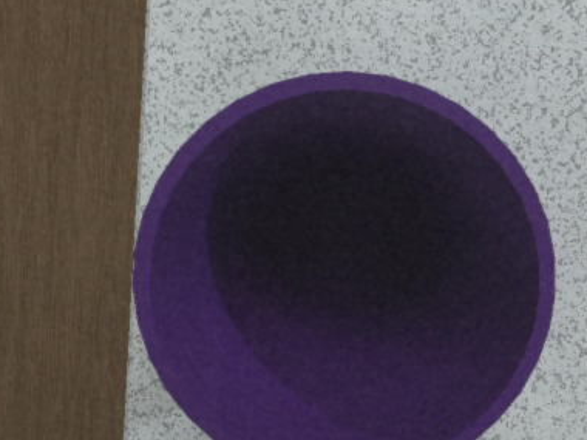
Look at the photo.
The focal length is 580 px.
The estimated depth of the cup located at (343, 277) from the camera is 19 cm.
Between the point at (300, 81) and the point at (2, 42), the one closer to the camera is the point at (300, 81).
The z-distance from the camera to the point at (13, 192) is 113 cm.
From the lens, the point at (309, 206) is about 19 cm away.
